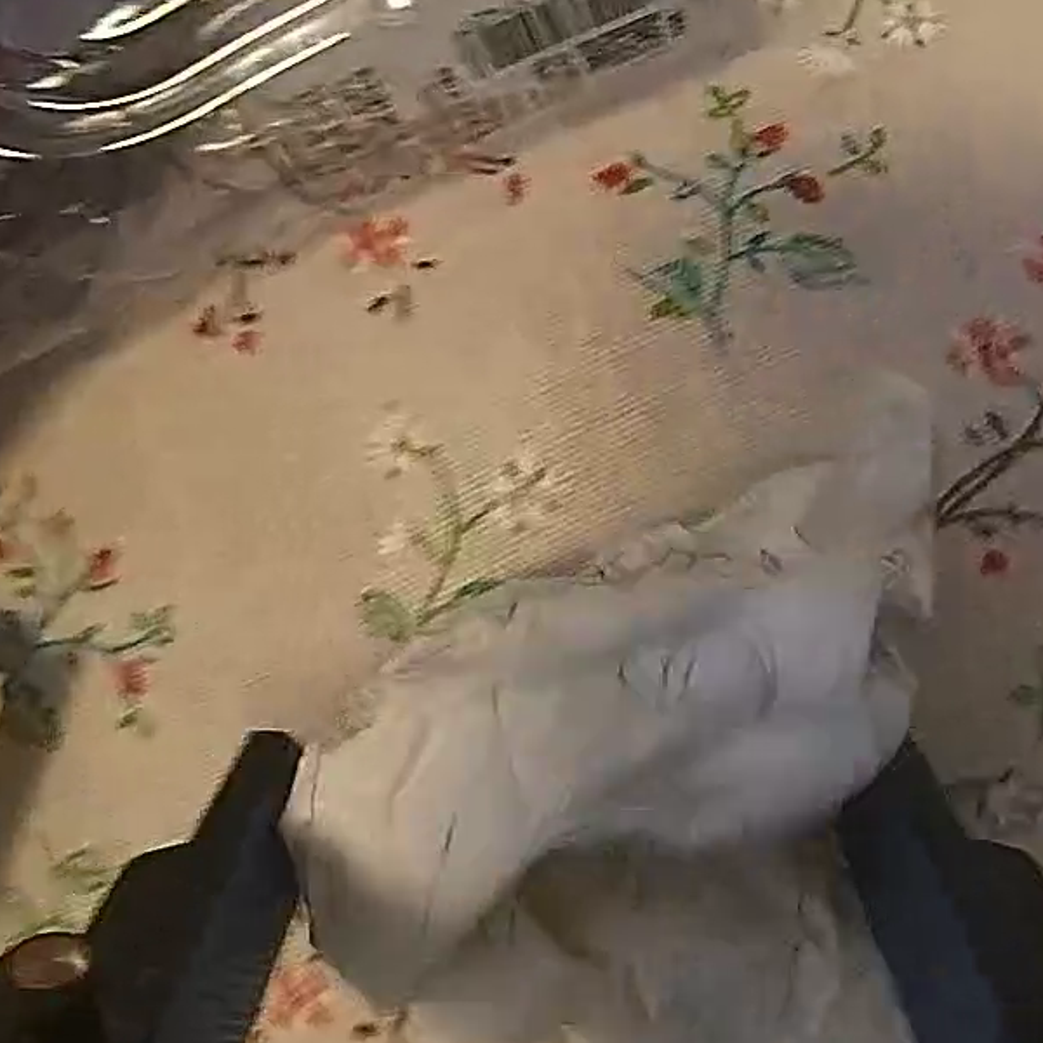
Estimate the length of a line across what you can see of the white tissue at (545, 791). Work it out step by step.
Actual size ≈ 5.4 cm
Opposite edges: (300, 786), (846, 799)
Size in the image = √((846 - 300)² + (799 - 786)²) = 546 px
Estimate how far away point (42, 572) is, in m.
0.16
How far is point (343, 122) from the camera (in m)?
0.13
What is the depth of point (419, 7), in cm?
11.9
